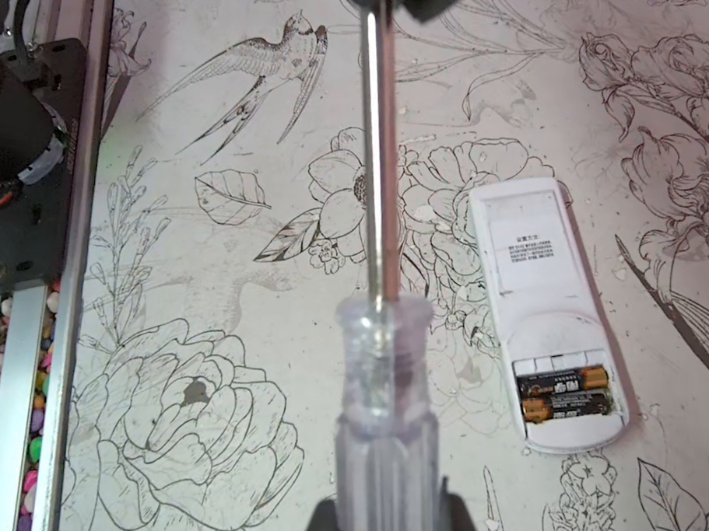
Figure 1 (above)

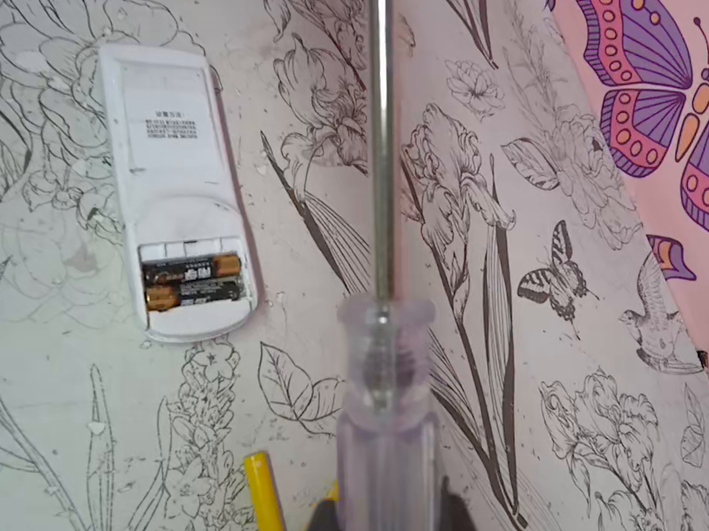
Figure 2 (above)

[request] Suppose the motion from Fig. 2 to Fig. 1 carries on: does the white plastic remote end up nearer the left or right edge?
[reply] Right
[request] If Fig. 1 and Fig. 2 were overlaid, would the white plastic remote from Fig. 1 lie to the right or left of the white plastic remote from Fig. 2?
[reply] Right
